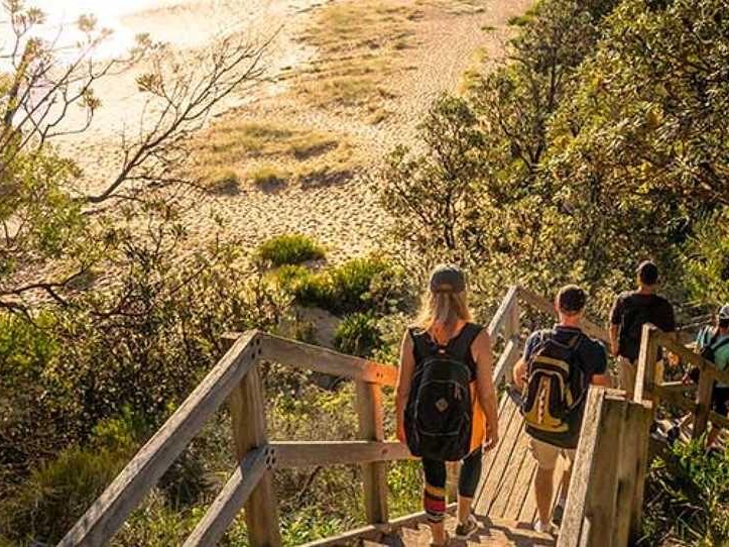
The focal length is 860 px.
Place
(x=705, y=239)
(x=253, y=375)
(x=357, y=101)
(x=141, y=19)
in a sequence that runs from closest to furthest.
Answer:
(x=253, y=375)
(x=705, y=239)
(x=357, y=101)
(x=141, y=19)

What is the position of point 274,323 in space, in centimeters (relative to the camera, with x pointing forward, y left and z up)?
(1135, 118, -65)

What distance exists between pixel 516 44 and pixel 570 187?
1298cm

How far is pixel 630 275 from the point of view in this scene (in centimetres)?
1247

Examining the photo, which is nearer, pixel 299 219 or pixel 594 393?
pixel 594 393

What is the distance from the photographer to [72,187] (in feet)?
33.6

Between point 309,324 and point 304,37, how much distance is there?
34.4 m

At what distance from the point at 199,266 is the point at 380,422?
6.90m

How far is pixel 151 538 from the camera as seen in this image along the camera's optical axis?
5.82 meters

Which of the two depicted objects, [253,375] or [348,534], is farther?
[348,534]

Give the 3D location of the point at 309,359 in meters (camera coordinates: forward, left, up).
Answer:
(3.87, 0.25, -0.39)

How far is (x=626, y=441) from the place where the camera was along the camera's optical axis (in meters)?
2.63

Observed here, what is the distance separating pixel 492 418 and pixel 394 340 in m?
7.04

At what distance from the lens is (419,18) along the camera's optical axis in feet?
166

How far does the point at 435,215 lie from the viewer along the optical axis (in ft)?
48.2

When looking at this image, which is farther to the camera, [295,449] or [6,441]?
[6,441]

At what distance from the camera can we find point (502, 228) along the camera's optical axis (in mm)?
12841

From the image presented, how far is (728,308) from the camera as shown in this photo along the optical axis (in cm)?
635

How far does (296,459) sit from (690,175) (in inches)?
137

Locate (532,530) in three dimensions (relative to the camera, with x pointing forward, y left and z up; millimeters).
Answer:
(5061, -989, -1506)

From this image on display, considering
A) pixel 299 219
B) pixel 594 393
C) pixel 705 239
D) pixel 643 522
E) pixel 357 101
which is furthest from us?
pixel 357 101

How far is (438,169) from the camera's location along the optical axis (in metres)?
14.6

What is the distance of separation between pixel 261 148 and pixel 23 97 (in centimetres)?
2257
